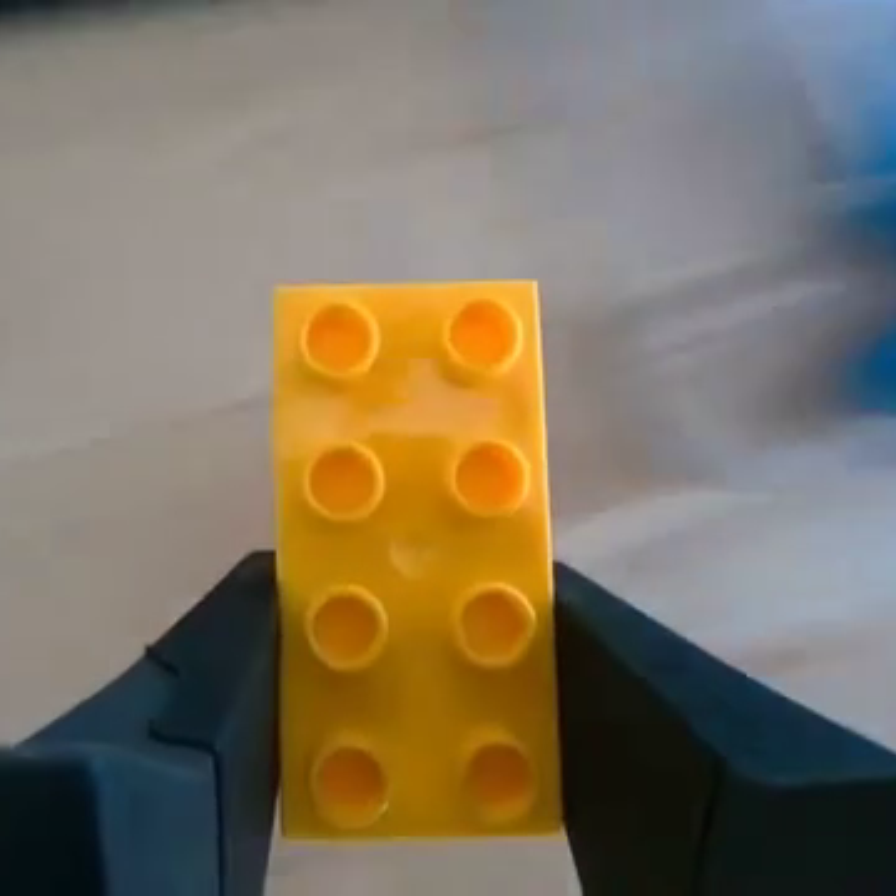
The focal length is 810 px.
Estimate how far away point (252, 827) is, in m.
0.08
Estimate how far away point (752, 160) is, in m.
0.20
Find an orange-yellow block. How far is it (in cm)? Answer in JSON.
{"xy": [419, 757], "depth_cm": 8.6}
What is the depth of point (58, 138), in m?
0.17
